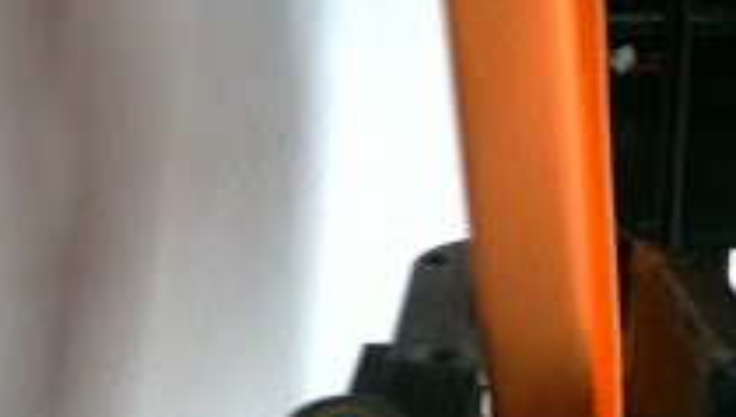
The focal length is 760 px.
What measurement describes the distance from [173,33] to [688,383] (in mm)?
134

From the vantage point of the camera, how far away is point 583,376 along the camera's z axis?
77 mm

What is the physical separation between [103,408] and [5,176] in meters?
0.049

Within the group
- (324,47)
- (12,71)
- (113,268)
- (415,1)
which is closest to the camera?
(12,71)

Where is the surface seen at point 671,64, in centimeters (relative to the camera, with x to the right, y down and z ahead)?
(55.3, -26.3, 133.7)

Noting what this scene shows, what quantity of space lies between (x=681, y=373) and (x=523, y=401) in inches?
0.68

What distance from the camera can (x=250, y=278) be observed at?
8.01 inches

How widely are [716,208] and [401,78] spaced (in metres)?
1.932

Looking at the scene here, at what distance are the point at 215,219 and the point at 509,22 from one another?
129 mm

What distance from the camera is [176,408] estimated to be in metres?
0.176

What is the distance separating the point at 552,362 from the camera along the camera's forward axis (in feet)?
0.255

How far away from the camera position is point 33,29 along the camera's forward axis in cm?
13.8

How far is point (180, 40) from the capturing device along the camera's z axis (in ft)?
0.572

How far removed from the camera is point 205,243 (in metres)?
0.184

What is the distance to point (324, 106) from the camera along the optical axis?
23.9 cm

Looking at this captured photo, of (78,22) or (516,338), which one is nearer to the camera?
(516,338)

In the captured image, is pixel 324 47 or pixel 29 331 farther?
pixel 324 47

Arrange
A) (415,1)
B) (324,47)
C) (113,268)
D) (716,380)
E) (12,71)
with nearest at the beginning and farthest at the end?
(716,380)
(12,71)
(113,268)
(324,47)
(415,1)

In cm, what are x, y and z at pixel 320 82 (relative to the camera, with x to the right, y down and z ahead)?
(-1.3, -3.8, 23.7)

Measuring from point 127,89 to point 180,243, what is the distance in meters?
0.036

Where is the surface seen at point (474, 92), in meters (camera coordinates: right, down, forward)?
(0.010, -0.011, 0.072)

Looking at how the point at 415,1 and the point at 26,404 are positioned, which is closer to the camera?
the point at 26,404

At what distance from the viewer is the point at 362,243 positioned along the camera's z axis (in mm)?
271
